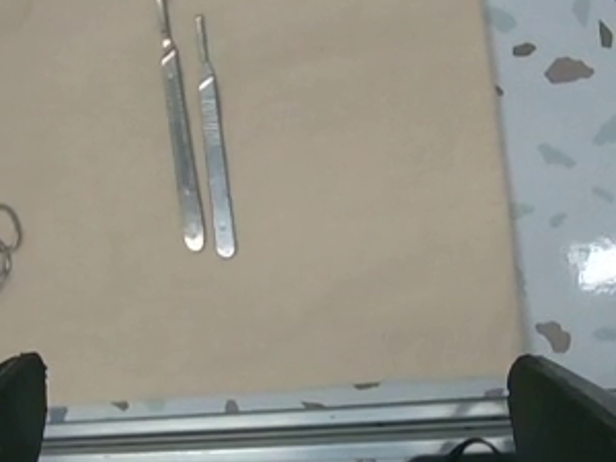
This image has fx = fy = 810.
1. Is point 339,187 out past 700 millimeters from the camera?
no
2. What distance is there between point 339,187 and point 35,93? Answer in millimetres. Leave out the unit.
176
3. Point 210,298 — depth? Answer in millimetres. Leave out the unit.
439
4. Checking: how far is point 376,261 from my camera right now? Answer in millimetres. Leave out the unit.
414
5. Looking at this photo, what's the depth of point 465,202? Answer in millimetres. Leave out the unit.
399
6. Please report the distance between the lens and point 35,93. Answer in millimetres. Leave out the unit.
442
